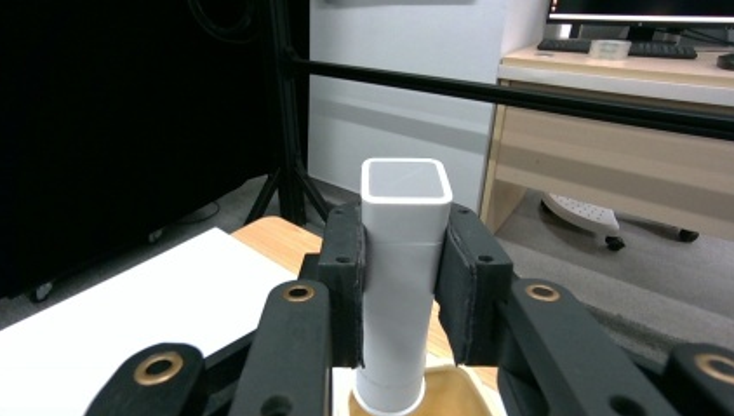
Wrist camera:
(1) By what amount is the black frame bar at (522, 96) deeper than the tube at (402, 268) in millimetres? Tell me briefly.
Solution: Something like 790 millimeters.
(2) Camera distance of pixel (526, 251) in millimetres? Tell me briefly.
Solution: I'd say 1536 millimeters.
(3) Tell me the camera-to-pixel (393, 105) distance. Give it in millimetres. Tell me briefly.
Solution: Approximately 1479 millimeters.
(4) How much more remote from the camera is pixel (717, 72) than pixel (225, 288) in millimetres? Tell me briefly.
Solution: Roughly 498 millimeters farther from the camera.
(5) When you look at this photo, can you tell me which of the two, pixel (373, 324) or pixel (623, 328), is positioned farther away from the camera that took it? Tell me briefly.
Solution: Pixel (623, 328), I'd say.
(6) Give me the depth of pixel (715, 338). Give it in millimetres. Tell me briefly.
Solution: I'd estimate 1156 millimeters.
